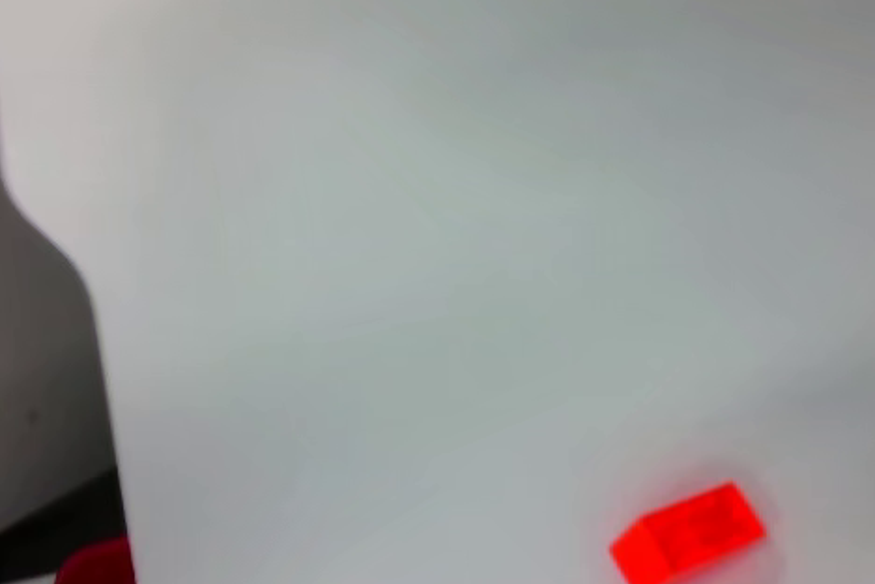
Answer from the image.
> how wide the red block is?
around 1.6 centimetres
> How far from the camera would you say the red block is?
around 27.1 centimetres
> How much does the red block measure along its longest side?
around 3.5 centimetres
